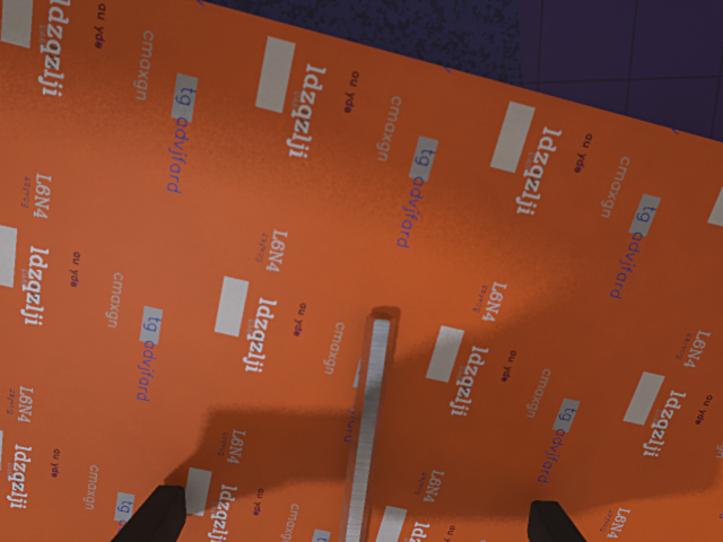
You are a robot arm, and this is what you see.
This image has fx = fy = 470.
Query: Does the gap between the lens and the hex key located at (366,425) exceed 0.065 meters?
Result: Yes
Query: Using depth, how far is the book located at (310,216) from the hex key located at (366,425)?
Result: That's roughly 0.052 meters.
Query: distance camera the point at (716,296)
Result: Depth: 0.115 meters.
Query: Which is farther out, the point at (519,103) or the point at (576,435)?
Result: The point at (576,435) lies farther out.
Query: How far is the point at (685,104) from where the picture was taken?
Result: 0.121 meters.
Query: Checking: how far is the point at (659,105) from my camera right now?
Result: Maybe 0.120 meters.
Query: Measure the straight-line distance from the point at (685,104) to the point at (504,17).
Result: ~0.052 meters
